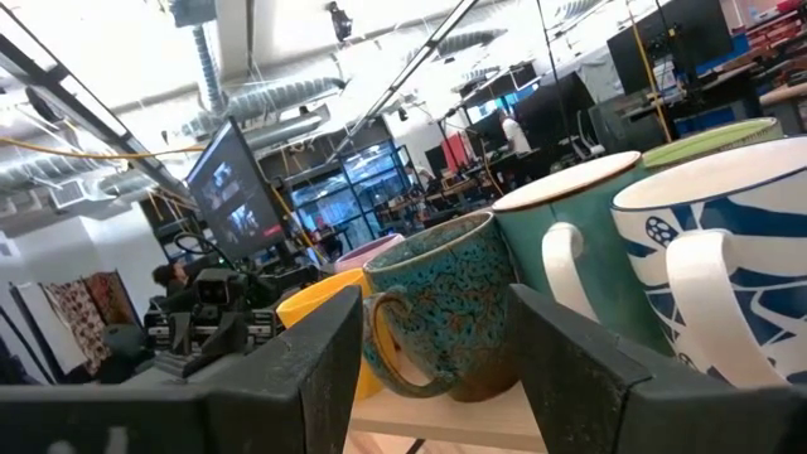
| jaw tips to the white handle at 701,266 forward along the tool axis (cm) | 3.9 |
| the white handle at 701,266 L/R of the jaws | right |
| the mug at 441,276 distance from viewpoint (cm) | 25.0 |
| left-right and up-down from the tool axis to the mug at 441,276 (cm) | 1.4 right, then 5.9 down |
